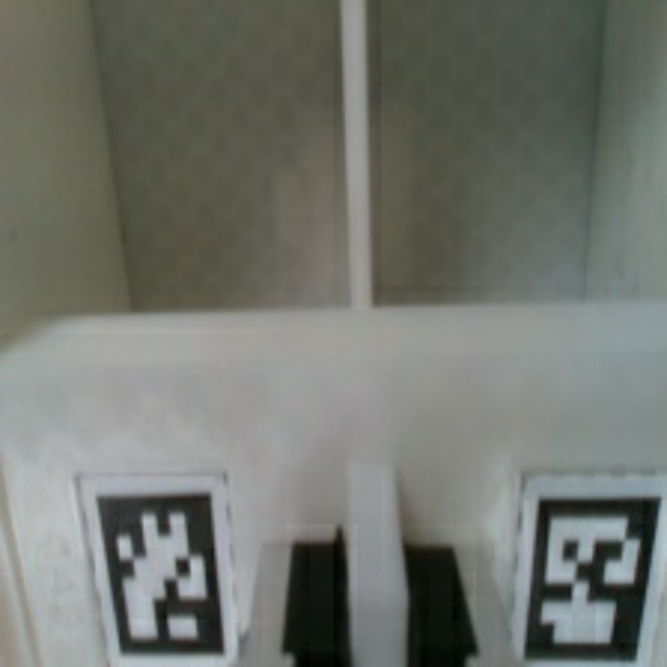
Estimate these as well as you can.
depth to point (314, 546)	7.5 cm.
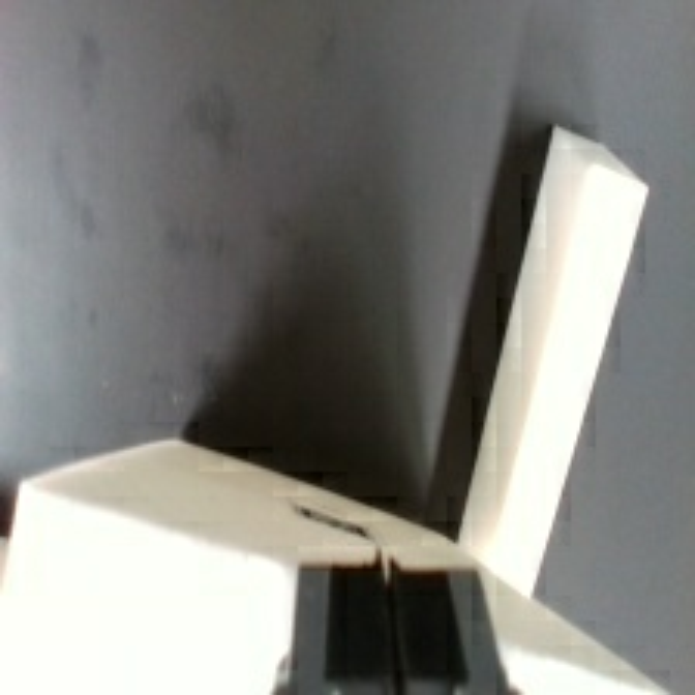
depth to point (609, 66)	17.9 cm.
